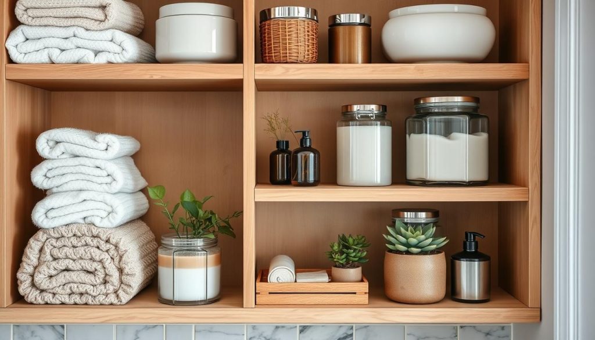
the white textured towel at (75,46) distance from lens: 7.2 ft
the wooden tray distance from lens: 7.2 ft
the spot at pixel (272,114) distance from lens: 8.0 ft
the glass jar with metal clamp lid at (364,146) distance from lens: 7.3 ft
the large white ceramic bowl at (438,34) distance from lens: 7.2 ft
